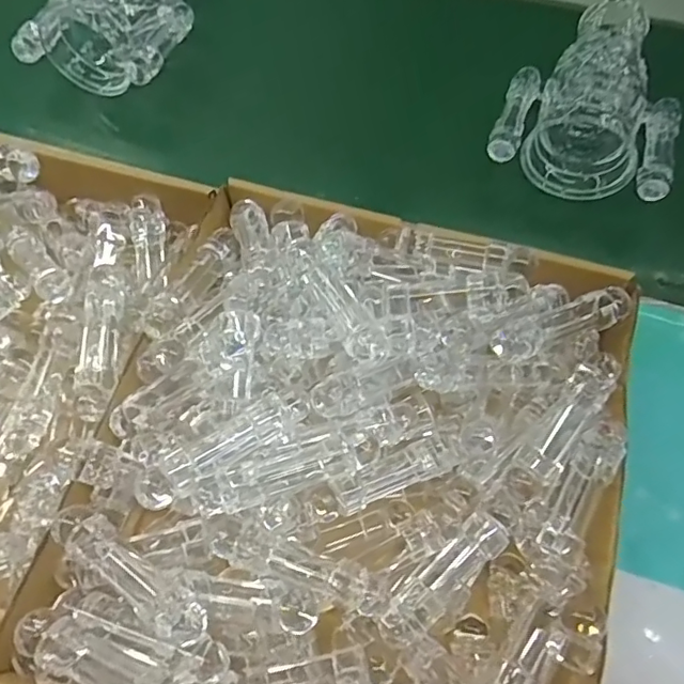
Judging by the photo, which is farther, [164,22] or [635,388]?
[164,22]

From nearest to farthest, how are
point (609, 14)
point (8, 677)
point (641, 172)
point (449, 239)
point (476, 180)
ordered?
point (8, 677) < point (449, 239) < point (641, 172) < point (609, 14) < point (476, 180)

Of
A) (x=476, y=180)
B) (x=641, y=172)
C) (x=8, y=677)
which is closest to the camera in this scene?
(x=8, y=677)

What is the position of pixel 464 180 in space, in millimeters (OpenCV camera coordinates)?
(124, -164, 606)

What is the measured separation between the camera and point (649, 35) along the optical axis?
0.497 m

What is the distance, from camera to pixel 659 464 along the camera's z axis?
0.357 meters

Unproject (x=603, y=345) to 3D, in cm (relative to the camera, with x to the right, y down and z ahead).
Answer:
(16.7, 0.3, 38.0)

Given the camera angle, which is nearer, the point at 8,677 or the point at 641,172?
the point at 8,677

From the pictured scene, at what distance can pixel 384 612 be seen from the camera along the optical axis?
30.8cm

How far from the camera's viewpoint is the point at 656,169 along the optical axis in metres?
0.418

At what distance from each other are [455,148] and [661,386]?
0.324 meters

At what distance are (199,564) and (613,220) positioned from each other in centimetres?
37.7

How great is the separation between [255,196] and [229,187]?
0.94 inches

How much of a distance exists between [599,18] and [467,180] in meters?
0.172

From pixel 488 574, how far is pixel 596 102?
1.079 feet

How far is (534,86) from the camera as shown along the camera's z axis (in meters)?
0.465

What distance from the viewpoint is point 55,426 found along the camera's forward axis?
1.219 feet

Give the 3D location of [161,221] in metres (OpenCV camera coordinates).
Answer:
(-0.124, -0.083, 0.414)

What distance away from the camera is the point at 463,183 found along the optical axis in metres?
0.608

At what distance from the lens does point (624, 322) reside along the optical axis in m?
0.358

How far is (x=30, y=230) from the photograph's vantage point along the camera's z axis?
1.410 ft

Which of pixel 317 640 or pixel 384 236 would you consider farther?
pixel 384 236

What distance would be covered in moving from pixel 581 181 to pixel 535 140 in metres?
0.050
